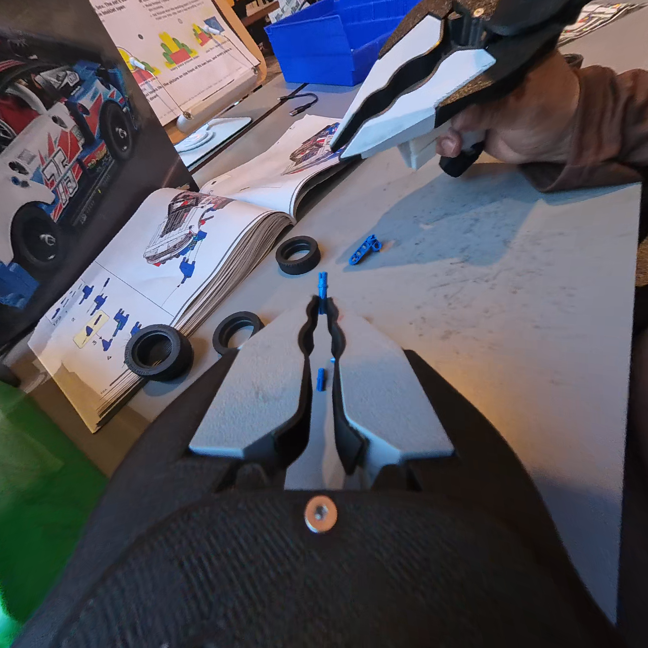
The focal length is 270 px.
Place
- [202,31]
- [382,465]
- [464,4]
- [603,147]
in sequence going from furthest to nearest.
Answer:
[202,31] → [603,147] → [464,4] → [382,465]

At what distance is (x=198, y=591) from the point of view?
4.1cm

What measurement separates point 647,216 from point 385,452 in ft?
3.55

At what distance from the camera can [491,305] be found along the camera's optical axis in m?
0.19

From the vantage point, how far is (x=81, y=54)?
0.28 meters

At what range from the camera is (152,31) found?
41.4 cm

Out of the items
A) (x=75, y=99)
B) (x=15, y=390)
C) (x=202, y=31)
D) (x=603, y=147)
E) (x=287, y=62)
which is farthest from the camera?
(x=287, y=62)

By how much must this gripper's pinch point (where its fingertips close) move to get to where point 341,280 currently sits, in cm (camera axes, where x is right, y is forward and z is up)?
(1.6, 9.2, 2.4)

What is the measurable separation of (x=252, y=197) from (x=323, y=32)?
43.9 cm

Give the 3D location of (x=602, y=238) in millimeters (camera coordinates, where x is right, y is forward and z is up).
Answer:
(208, 203, 64)

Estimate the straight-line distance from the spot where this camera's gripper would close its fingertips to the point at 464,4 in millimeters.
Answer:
205

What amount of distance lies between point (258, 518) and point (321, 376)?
0.14 metres

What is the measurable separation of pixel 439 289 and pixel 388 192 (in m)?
0.15

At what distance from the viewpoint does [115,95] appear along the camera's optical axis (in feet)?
1.00

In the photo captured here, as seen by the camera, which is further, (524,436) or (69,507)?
(524,436)

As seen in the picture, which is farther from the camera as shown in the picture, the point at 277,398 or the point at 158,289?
the point at 158,289

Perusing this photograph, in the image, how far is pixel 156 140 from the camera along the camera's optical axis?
0.35 metres

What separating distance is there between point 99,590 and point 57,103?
42.4cm

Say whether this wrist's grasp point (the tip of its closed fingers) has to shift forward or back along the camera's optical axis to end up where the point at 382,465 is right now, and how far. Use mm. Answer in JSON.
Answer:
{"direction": "back", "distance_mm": 85}

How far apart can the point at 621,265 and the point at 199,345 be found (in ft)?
1.06

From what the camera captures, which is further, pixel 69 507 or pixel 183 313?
pixel 183 313

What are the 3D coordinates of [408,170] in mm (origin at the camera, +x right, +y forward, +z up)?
(100, 320, 180)

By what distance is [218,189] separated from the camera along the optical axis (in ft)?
1.25

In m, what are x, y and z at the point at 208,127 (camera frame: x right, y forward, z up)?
(-0.262, 0.615, 0.444)

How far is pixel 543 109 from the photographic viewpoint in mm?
200

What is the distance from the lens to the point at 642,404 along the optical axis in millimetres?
146

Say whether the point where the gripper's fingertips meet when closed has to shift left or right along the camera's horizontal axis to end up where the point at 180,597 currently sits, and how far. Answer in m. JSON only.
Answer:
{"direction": "left", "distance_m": 0.021}
